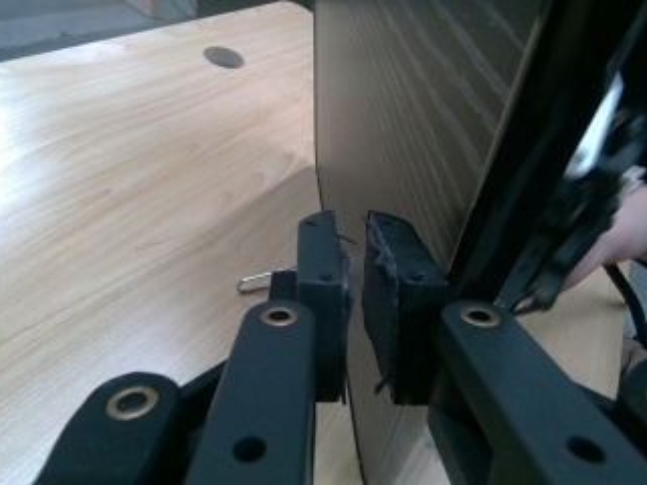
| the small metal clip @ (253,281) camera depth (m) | 0.320 |
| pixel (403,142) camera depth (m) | 0.130 |
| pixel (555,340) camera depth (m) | 0.384 |
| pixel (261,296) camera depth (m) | 0.313 |
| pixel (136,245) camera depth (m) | 0.308 |
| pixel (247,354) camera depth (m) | 0.065 |
